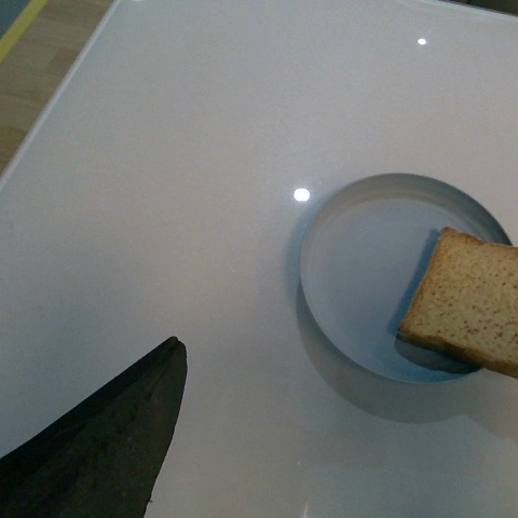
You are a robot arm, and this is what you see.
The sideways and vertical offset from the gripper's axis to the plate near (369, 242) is 0.036 m right and 0.114 m down.
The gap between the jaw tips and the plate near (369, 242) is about 0.307 m.
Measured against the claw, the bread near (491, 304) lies right.
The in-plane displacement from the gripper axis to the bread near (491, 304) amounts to 0.129 m right and 0.133 m down.
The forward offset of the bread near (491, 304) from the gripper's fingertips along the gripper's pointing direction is 0.208 m.
